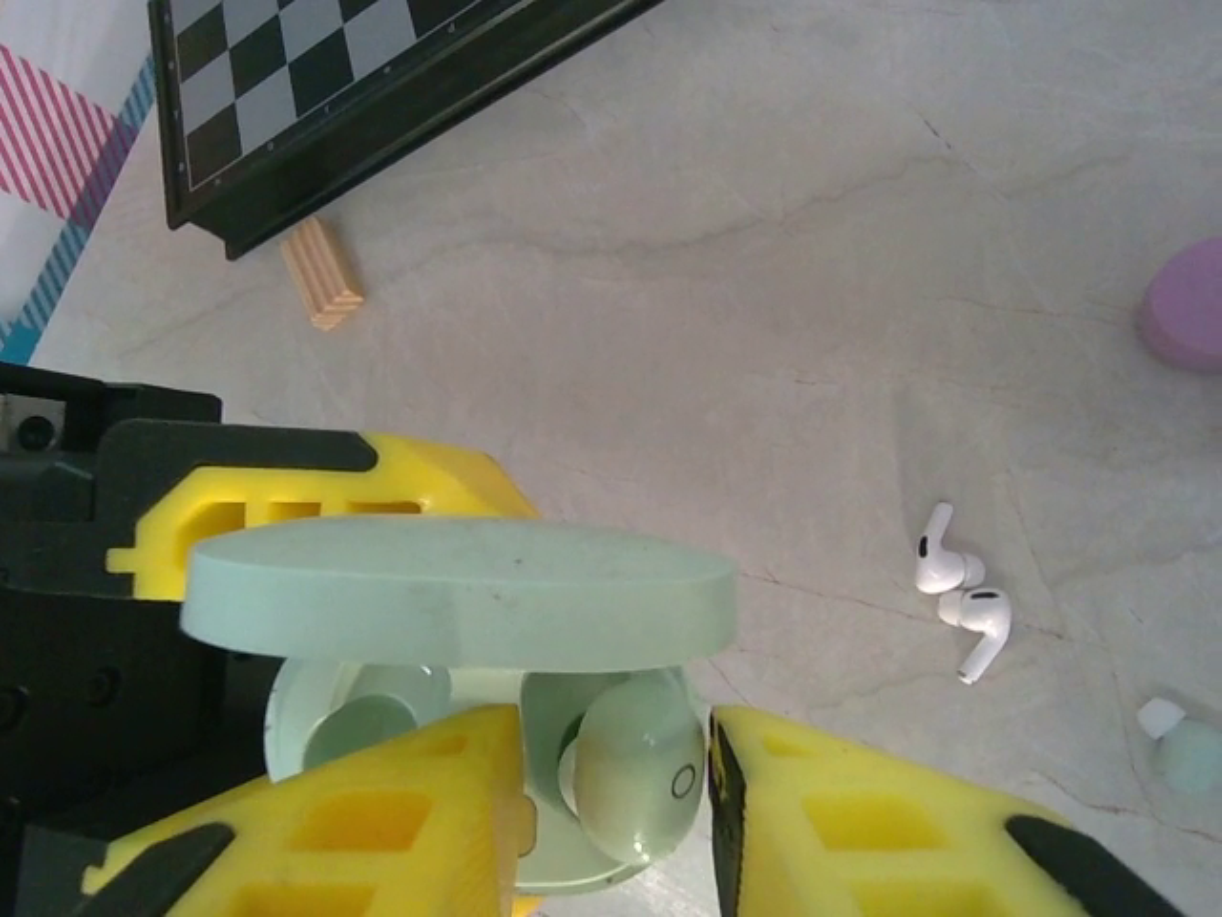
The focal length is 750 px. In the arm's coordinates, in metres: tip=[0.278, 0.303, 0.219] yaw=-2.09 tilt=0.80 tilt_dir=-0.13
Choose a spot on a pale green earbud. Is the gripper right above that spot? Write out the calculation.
Pale green earbud: pixel (646, 755)
Going straight down, the gripper lands at: (614, 744)
Offset right in the picture ≈ 0.005 m
Offset up in the picture ≈ -0.001 m
Picture right, in the arm's axes = (cos(yaw), sin(yaw)) = (cos(-2.09), sin(-2.09)) = (-0.496, -0.868)
Picture up, in the arm's axes = (-sin(yaw), cos(yaw)) = (0.868, -0.496)
Move = offset right × picture right + offset up × picture up = 0.005 × (-0.496, -0.868) + (-0.001) × (0.868, -0.496) = (-0.003, -0.004) m
Target = tip + move = (0.278, 0.303) + (-0.003, -0.004) = (0.275, 0.299) m
Distance to move = √((-0.003)² + (-0.004)²) = 0.005 m
Lined up (within 0.02 m)? 0.005 < 0.02, so yes
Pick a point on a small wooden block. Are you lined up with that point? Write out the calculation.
Small wooden block: pixel (321, 272)
Going straight down, the gripper lands at: (614, 744)
Offset right in the picture ≈ -0.241 m
Offset up in the picture ≈ 0.217 m
Picture right, in the arm's axes = (cos(yaw), sin(yaw)) = (cos(-2.09), sin(-2.09)) = (-0.496, -0.868)
Picture up, in the arm's axes = (-sin(yaw), cos(yaw)) = (0.868, -0.496)
Move = offset right × picture right + offset up × picture up = -0.241 × (-0.496, -0.868) + 0.217 × (0.868, -0.496) = (0.308, 0.102) m
Target = tip + move = (0.278, 0.303) + (0.308, 0.102) = (0.586, 0.405) m
Distance to move = √(0.308² + 0.102²) = 0.324 m
Lined up (within 0.02 m)? 0.324 ≥ 0.02, so no
